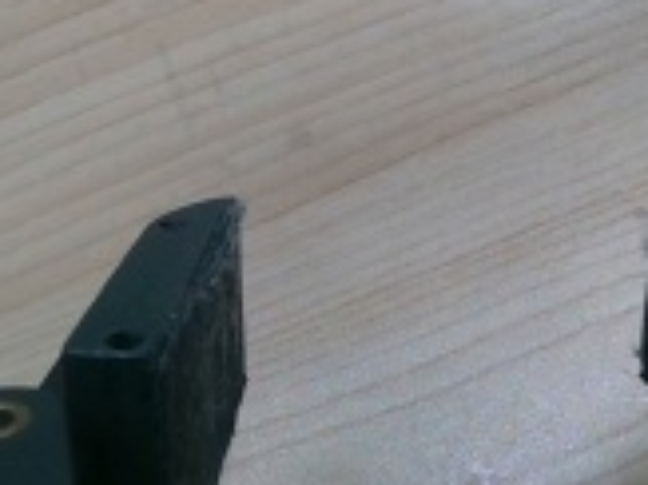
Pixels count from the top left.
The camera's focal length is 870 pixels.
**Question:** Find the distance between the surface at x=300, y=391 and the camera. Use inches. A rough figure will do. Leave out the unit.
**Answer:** 6

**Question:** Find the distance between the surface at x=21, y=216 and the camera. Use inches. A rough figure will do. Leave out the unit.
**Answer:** 7

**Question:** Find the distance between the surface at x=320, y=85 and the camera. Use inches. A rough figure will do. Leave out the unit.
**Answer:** 7

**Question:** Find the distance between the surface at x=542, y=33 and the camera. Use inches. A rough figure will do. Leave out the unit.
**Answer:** 7

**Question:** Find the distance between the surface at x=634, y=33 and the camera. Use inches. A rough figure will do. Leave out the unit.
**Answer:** 7

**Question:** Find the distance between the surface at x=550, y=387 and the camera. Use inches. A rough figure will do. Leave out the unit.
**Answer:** 6

